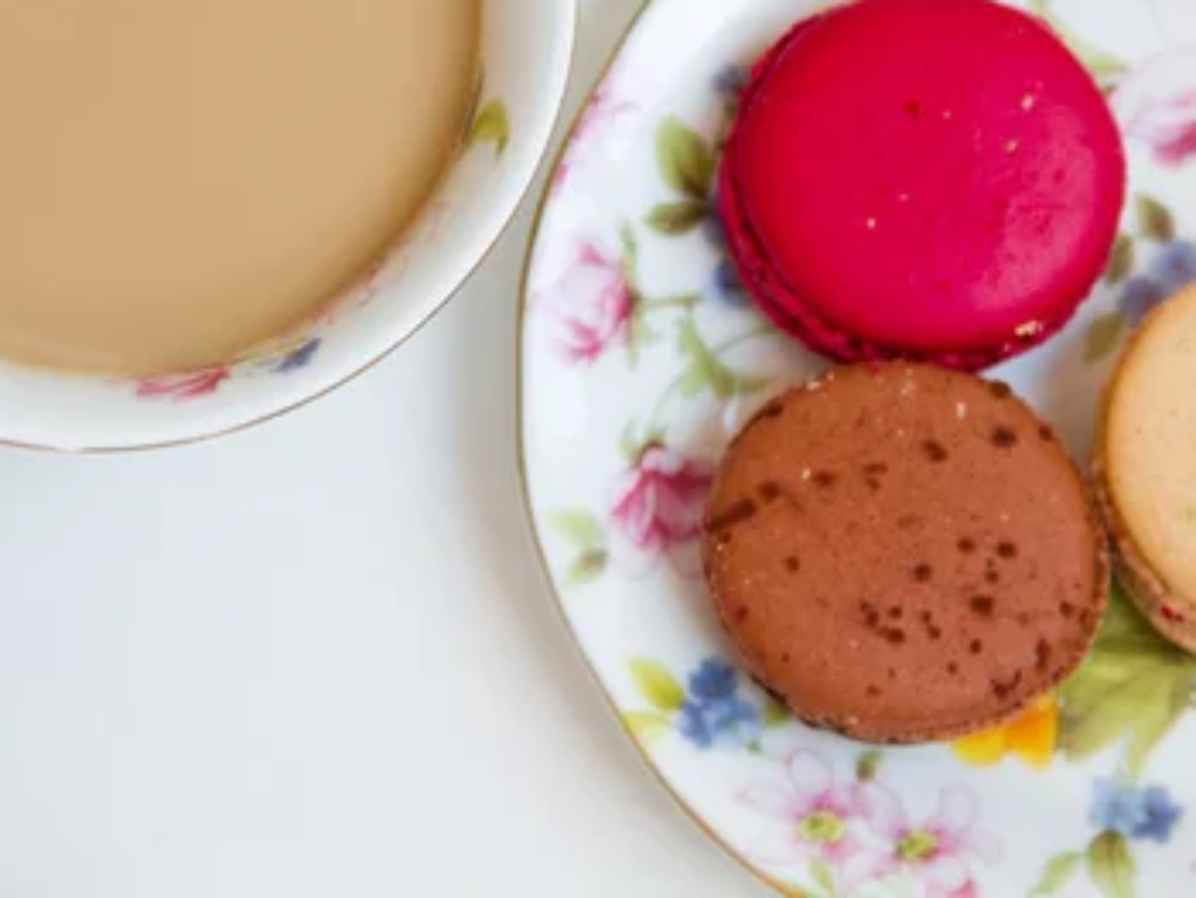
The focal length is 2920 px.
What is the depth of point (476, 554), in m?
0.340
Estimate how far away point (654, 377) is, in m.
0.332
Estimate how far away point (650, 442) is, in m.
0.332
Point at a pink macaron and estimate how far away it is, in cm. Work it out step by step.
Position in the image: (920, 182)
Endpoints: (719, 192), (1122, 172)
Span in the image = √((1122 − 719)² + (192 − 172)²) = 403 px
Actual span ≈ 4.5 cm
Depth = focal length × actual span / span in the image = 2920 × 4.5 / 403 = 32.6 cm
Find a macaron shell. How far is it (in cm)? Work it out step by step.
Position in the image: (903, 554)
Endpoints: (715, 489), (1098, 619)
Span in the image = √((1098 − 715)² + (619 − 489)²) = 404 px
Actual span ≈ 4.5 cm
Depth = focal length × actual span / span in the image = 2920 × 4.5 / 404 = 32.5 cm
